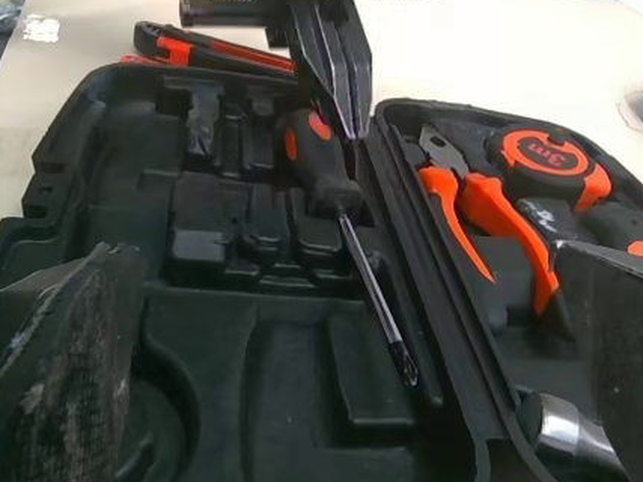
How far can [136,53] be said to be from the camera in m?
0.363

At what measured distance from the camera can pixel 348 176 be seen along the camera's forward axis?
0.827 ft

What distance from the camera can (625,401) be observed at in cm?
8.1

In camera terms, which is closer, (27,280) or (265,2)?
(27,280)

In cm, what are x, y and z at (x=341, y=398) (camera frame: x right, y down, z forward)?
(0.6, 4.5, 17.4)

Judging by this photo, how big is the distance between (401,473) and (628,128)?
0.403 m

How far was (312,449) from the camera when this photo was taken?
16.7cm

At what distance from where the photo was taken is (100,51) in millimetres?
354

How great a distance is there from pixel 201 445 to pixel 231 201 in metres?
0.099

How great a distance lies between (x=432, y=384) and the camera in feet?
0.598

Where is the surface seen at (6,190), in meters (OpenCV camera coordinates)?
(-0.131, -0.021, 0.241)

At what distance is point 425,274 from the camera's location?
21.4 centimetres

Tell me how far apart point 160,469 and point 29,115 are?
21.1cm

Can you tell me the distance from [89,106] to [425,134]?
164 mm

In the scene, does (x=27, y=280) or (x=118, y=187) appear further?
(x=118, y=187)

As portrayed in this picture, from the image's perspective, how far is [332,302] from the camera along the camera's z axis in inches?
8.07

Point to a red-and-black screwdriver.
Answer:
[348,228]

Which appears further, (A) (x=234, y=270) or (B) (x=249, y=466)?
(A) (x=234, y=270)
